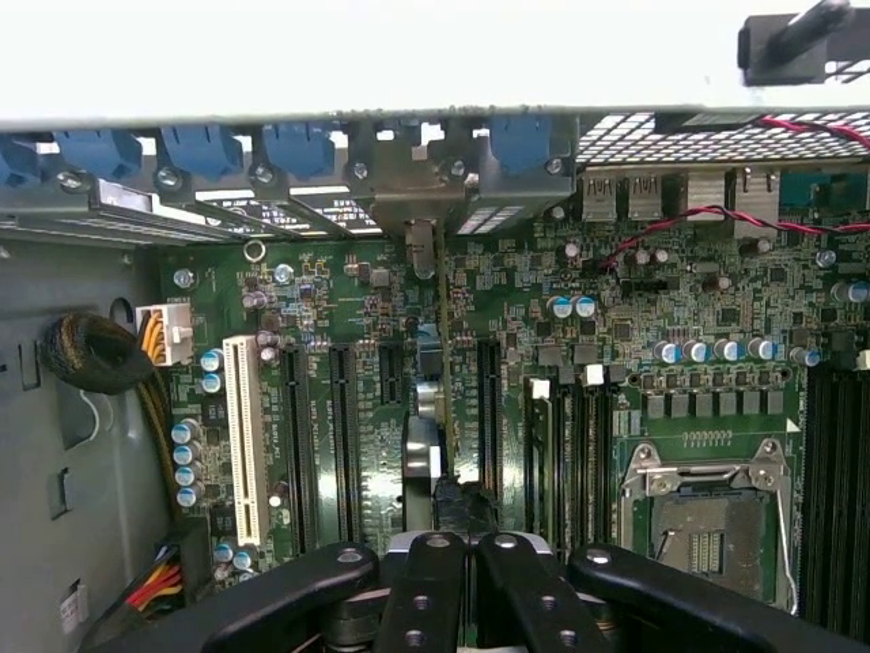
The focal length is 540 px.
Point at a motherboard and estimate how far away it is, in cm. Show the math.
Location: (612, 397)
Edges: (172, 368), (807, 397)
Size in the image = sqrt((807 - 172)^2 + (397 - 368)^2) = 636 px
Physical size: about 27.4 cm
Depth = focal length * physical size / size in the image = 540 * 27.4 / 636 = 23.3 cm
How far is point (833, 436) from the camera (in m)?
0.23
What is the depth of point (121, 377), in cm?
17.3
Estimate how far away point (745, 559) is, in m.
0.24
